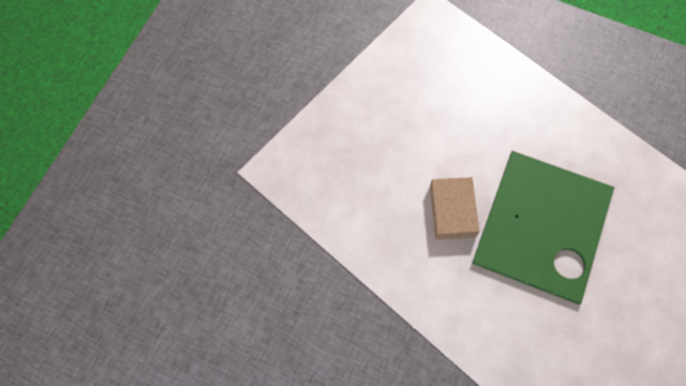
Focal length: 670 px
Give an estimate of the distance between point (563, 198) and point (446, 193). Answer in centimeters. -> around 15 centimeters
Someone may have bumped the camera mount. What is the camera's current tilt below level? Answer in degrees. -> around 69°
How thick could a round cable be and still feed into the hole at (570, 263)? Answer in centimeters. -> around 4 centimeters
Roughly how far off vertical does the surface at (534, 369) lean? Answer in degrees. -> around 90°
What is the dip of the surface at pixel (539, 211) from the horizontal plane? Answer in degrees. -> around 0°
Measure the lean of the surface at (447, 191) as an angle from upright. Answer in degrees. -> around 90°
